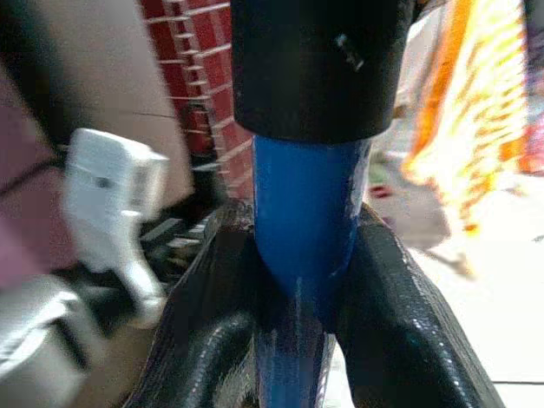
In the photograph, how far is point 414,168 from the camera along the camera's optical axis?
1.02m

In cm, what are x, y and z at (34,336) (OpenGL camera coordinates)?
(-11.6, -6.5, -17.3)

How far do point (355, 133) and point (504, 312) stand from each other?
3.737ft

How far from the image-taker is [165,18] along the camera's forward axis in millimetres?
421

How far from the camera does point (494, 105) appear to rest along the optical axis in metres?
0.98

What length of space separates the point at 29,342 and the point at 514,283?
119.8 centimetres

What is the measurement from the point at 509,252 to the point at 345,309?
129.8 centimetres

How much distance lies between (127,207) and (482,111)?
1.07 m

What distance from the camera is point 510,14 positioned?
0.90 metres

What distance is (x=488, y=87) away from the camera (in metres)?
0.95

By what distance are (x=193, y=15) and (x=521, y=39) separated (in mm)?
945

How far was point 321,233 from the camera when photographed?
6.1 centimetres

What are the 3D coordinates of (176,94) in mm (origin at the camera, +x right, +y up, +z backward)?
(-131, 151, -484)

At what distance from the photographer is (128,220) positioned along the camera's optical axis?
0.562 feet

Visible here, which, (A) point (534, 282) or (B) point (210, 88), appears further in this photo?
(A) point (534, 282)

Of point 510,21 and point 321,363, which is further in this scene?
point 510,21

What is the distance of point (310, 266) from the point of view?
66mm

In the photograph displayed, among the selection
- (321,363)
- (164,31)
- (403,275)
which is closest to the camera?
(403,275)

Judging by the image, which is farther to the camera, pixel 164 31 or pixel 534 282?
pixel 534 282

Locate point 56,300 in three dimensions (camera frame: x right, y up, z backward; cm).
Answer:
(-11.2, -5.0, -18.4)

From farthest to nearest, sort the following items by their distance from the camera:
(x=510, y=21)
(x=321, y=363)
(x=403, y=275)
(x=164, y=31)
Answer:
1. (x=510, y=21)
2. (x=164, y=31)
3. (x=321, y=363)
4. (x=403, y=275)

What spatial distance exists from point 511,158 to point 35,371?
1.25m

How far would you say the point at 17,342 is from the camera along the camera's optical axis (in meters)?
0.17
